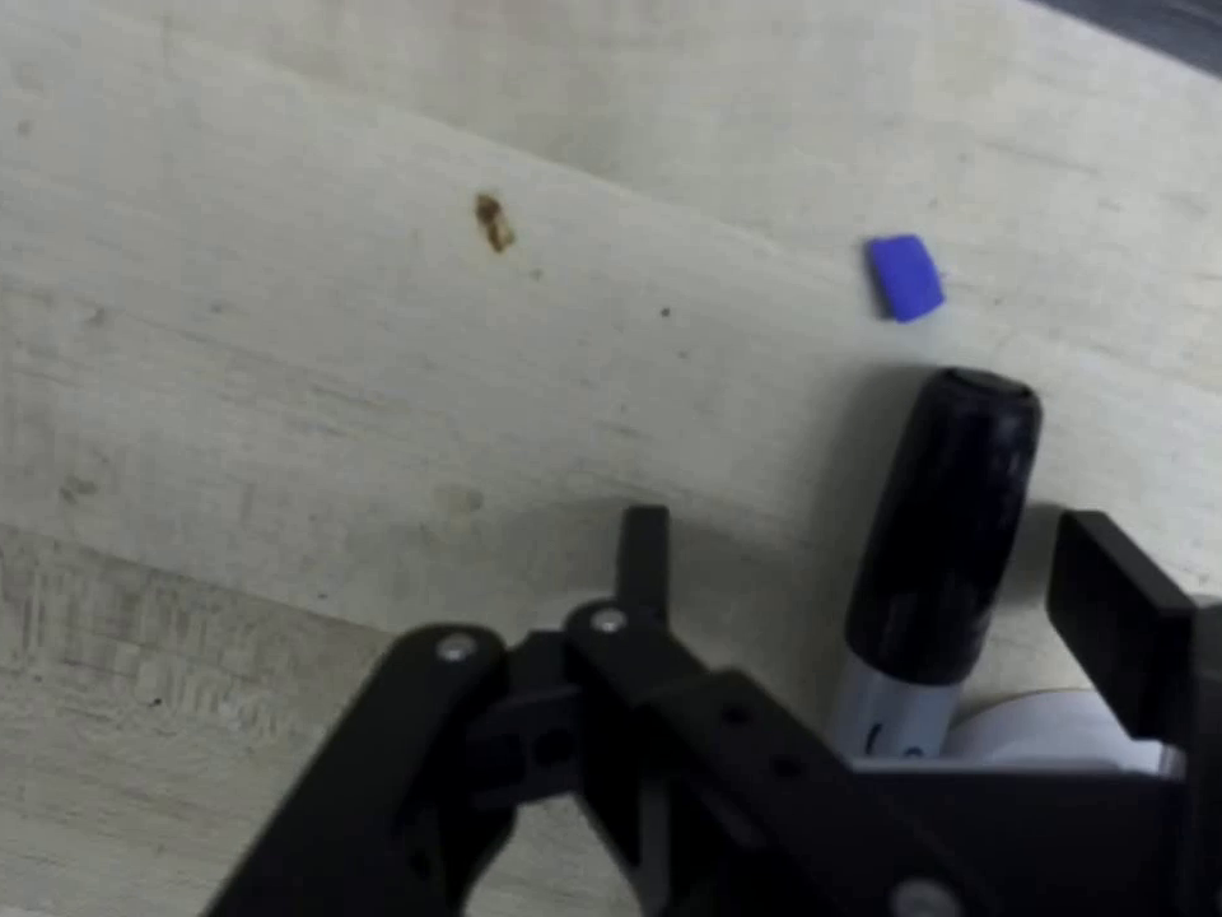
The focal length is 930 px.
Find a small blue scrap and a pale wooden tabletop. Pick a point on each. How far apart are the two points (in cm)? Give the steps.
Small blue scrap: at (906, 278), depth ≈ 14.9 cm
Pale wooden tabletop: at (257, 319), depth ≈ 15.3 cm
Gap across the image ≈ 10.5 cm
Depth gap = 15.3 − 14.9 = 0.4 cm
Distance = √(gap across the image² + depth gap²) = √(10.5² + 0.4²) = 10.5 cm
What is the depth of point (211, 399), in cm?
15.8
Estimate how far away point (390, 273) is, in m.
0.150
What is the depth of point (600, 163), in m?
0.144
